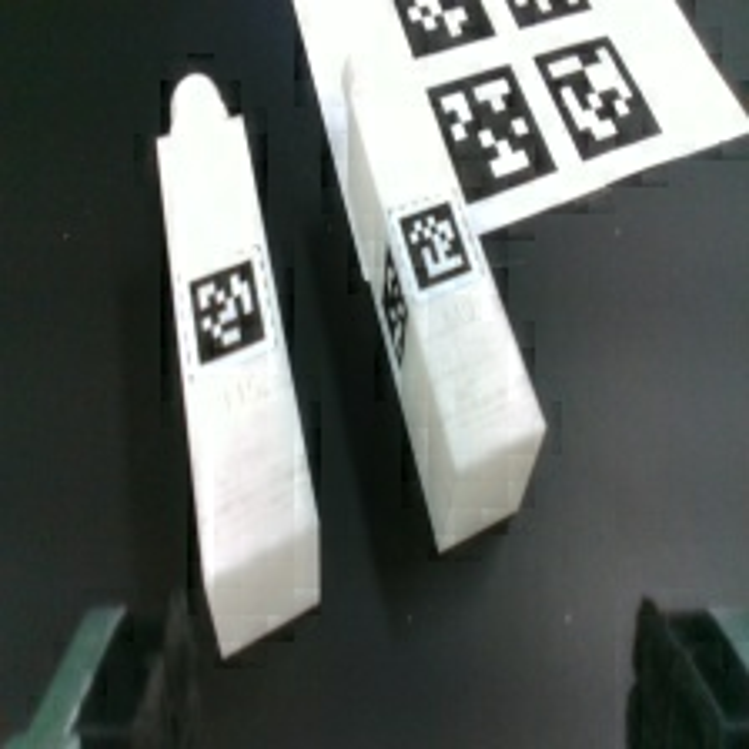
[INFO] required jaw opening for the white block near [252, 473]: 3.0cm
